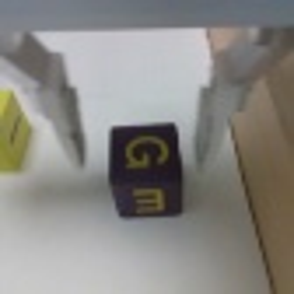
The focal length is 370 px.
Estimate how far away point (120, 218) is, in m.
0.20
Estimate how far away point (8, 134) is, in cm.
21.1
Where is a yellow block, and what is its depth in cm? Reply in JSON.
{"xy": [12, 131], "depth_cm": 21.6}
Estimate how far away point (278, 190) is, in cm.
16.2
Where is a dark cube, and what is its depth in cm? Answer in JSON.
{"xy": [148, 169], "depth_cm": 17.8}
